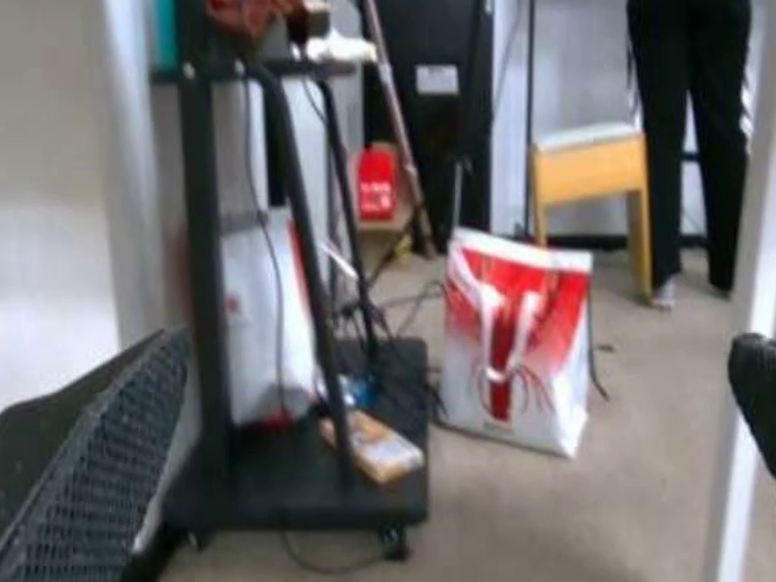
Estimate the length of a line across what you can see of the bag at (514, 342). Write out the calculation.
Actual size ~ 28.0 cm
Opposite edges: (445, 339), (587, 346)
Apparent size = sqrt((587 - 445)**2 + (346 - 339)**2) = 142 px
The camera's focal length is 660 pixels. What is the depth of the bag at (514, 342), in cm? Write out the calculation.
Depth = focal length * actual size / apparent size = 660 * 28.0 / 142 = 130.1 cm
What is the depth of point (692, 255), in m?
2.591
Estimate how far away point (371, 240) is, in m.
2.520
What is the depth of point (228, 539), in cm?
106.1
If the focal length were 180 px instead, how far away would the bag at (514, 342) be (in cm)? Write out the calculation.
Depth = focal length * actual size / apparent size = 180 * 28.0 / 142 = 35.5 cm
